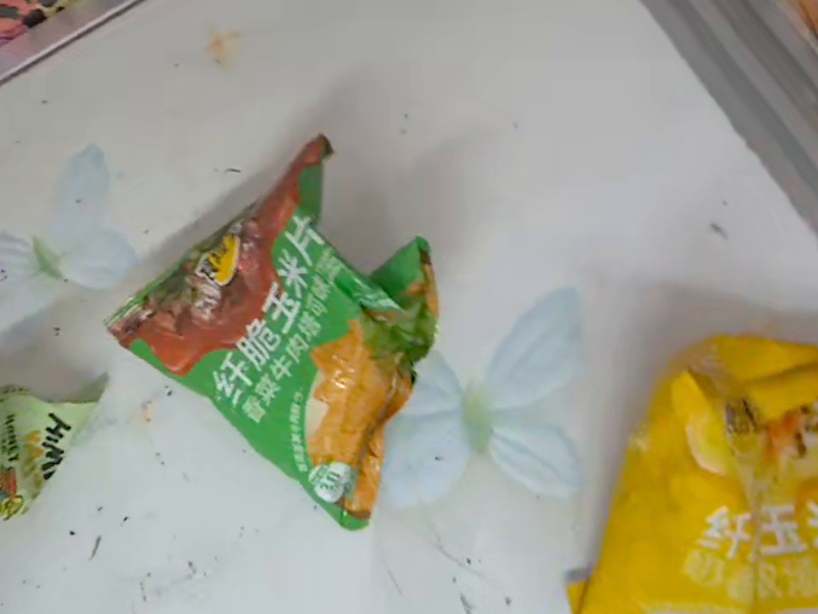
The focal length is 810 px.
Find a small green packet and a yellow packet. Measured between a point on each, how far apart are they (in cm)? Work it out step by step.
Small green packet: pixel (297, 337), depth ≈ 33.7 cm
Yellow packet: pixel (748, 509), depth ≈ 27.5 cm
Gap across the image ≈ 16.3 cm
Depth gap = 33.7 - 27.5 = 6.2 cm
Total distance = √(gap across the image² + depth gap²) = √(16.3² + 6.2²) = 17.4 cm
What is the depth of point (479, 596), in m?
0.340
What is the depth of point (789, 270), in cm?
35.3
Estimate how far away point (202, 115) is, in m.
0.445
